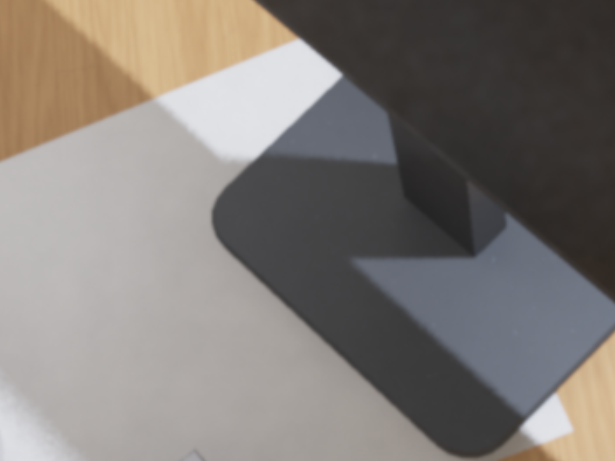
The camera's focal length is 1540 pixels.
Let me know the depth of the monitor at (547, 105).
About 58 centimetres from the camera.
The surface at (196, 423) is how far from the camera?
About 86 centimetres.
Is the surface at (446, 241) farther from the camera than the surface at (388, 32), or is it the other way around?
The surface at (446, 241) is deeper.
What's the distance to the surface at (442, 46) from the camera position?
62 centimetres from the camera.
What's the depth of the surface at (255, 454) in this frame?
84 centimetres, roughly.
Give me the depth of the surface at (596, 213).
Roughly 62 centimetres from the viewpoint.
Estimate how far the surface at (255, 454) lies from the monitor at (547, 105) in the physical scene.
About 34 centimetres apart.
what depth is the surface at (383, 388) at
84 centimetres.
